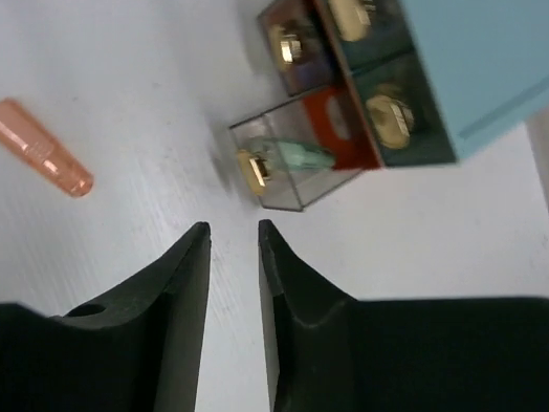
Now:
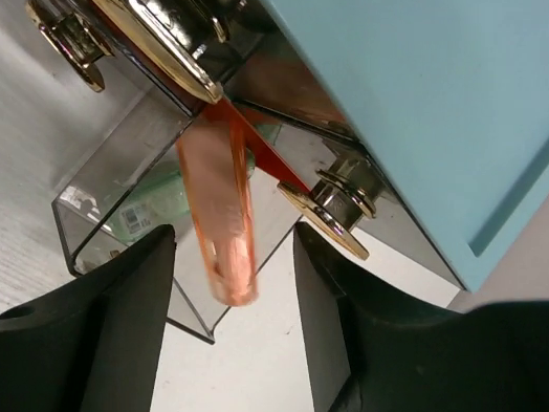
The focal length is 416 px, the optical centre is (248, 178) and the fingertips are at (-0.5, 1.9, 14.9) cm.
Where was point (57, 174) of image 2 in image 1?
[234, 119]
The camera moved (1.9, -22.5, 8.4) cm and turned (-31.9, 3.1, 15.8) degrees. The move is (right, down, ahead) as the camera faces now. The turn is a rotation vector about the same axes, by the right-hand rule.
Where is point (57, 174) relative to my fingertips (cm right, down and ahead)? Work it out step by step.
In image 1: (234, 119)
Lens distortion: small
Corrected for the turn = (234, 119) rotated by (31.9, -3.1, -15.8) degrees = (145, -155)
Parallax in y = -155 − 174 = -329 px
Pixels from centre = -155 − 178 = -333 px
Depth = (focal length × move down − pixels from centre × move ahead) ÷ parallax = (416 × (-22.5) − (-333) × 8.4) ÷ (-329) = (-9360 − (-2797.2)) ÷ (-329) = -6562.8 ÷ (-329) = 19.9 cm
Right of the camera = (x − centre x) × depth ÷ focal length = (57 − 248) × 19.9 ÷ 416 = -9.1 cm
Down from the camera = (y − centre y) × depth ÷ focal length = (174 − 178) × 19.9 ÷ 416 = -0.2 cm
Offset = (right, down, depth) − fingertips = (-9.1, -0.2, 19.9) − (-0.5, 1.9, 14.9) = (-8.6, -2.1, 5.0) cm
If I closed now, would that point be between the fingertips? no
